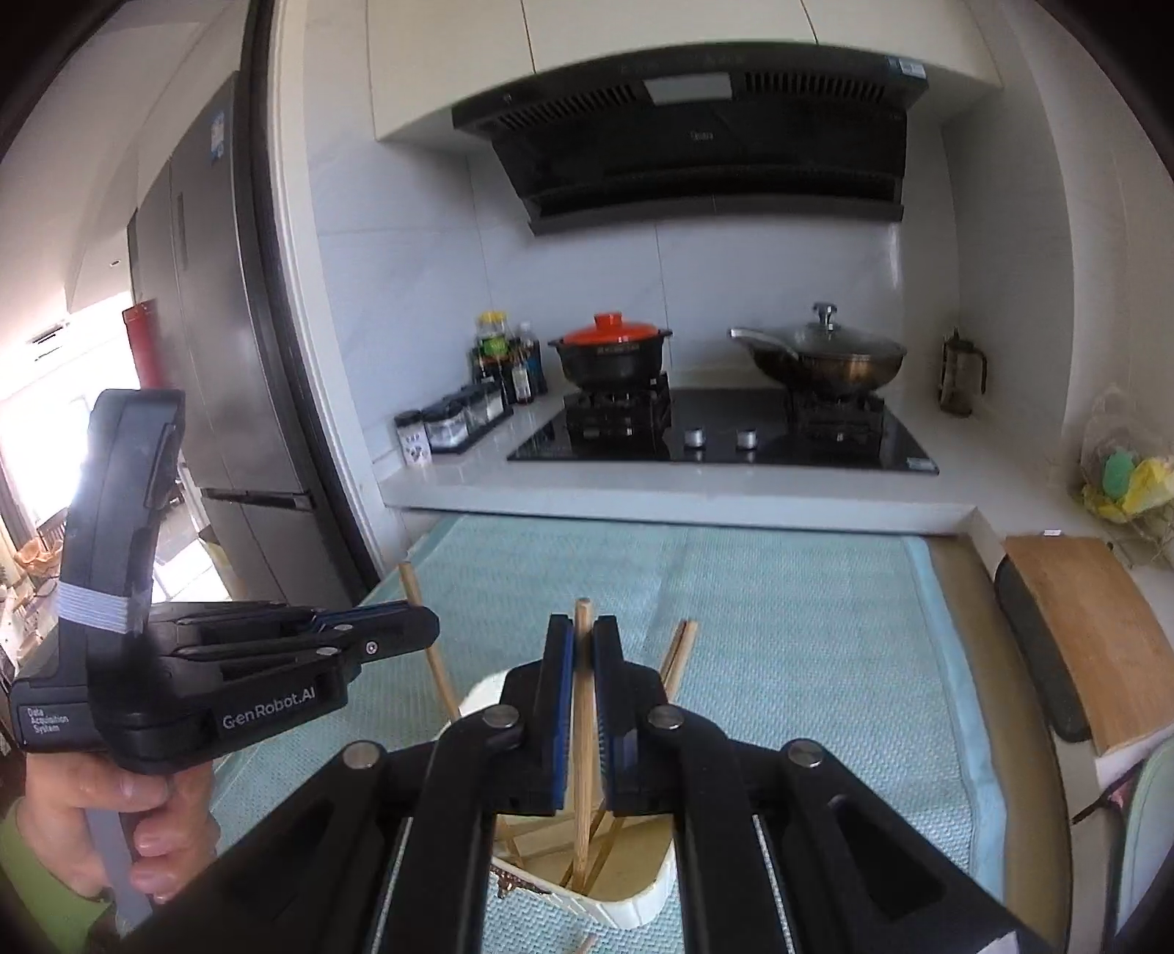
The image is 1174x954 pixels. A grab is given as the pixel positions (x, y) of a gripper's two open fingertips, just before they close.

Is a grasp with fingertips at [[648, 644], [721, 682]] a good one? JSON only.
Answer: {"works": true}

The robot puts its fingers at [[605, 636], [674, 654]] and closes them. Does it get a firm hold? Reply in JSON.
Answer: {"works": false, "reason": "finger_hits_object"}

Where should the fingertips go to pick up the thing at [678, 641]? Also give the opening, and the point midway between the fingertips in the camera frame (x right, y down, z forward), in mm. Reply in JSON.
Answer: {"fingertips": [[657, 655], [705, 673]], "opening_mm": 35, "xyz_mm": [63, 98, 265]}

